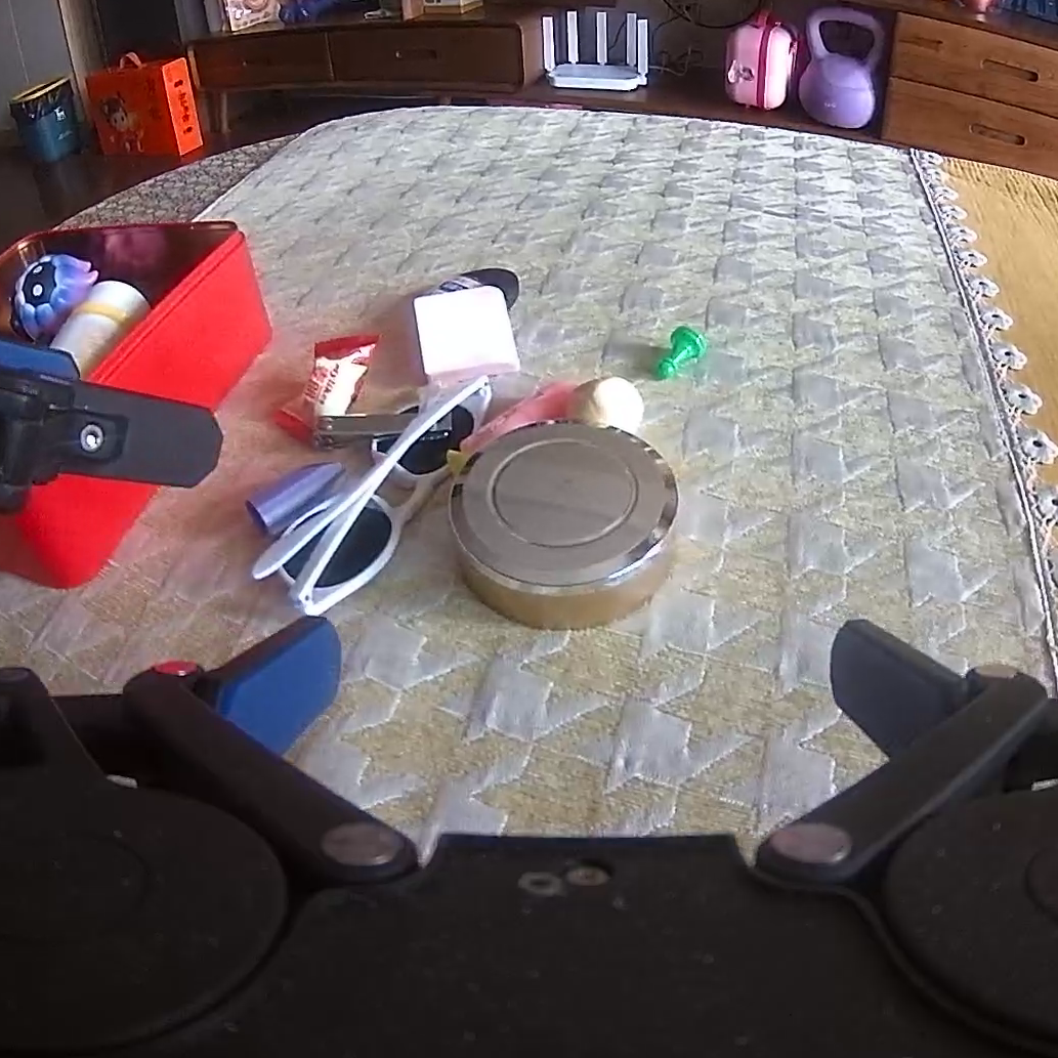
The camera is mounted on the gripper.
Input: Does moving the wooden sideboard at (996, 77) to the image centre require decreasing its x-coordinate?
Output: yes
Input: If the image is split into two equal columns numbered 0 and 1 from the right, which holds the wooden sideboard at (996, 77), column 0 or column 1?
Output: column 0
